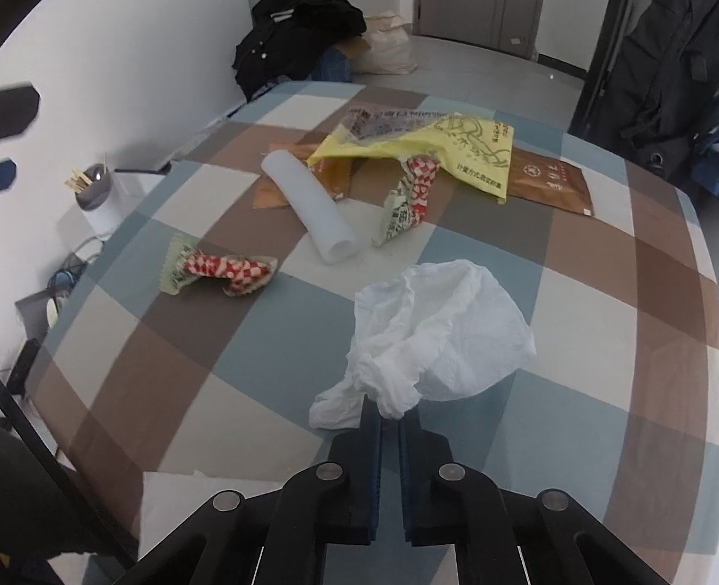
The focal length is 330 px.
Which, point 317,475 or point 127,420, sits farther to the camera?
point 127,420

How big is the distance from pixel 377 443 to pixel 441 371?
0.03 meters

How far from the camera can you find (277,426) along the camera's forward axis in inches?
5.11

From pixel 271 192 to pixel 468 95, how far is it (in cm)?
135.9

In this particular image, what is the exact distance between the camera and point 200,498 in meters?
0.11

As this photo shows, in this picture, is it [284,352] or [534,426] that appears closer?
[534,426]

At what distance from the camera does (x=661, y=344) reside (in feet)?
0.41

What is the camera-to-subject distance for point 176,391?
141mm

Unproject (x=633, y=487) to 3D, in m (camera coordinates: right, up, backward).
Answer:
(0.121, -0.085, -0.092)

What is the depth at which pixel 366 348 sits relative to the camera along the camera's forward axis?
0.11 m

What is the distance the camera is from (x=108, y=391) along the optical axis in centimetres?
14.1

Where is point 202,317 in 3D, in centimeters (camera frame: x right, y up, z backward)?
(-8.2, -1.2, -16.1)

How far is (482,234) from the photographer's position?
0.18 meters

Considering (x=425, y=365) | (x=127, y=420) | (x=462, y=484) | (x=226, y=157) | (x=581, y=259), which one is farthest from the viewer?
(x=226, y=157)

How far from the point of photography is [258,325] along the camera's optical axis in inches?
6.16

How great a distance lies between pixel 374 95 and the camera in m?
0.28

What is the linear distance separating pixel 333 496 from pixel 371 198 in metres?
0.17

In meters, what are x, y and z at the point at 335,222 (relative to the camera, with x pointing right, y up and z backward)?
(-0.013, 0.036, -0.171)

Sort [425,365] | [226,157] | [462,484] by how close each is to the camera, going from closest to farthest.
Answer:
[462,484] < [425,365] < [226,157]

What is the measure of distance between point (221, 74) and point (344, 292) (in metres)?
1.20

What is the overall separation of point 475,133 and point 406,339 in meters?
0.16

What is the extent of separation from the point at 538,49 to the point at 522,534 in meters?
2.50

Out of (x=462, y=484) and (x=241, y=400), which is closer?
(x=462, y=484)
